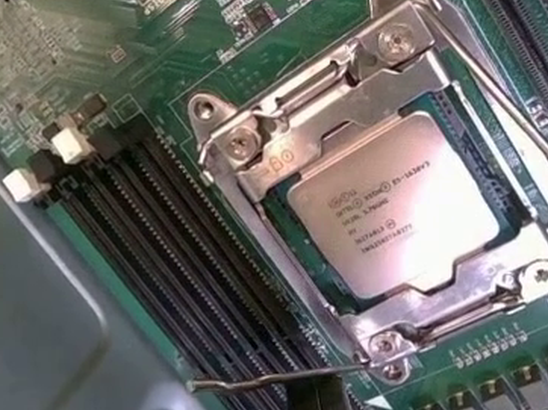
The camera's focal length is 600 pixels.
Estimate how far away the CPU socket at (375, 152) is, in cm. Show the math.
Actual size ≈ 8.2 cm
Edge pixels: (310, 62), (493, 314)
Size in pixels = √((493 − 310)² + (314 − 62)²) = 311 px
Distance from the camera = focal length × actual size / size in pixels = 600 × 8.2 / 311 = 15.8 cm
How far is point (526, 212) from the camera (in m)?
0.15
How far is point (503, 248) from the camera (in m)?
0.15
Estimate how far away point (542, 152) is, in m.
0.14
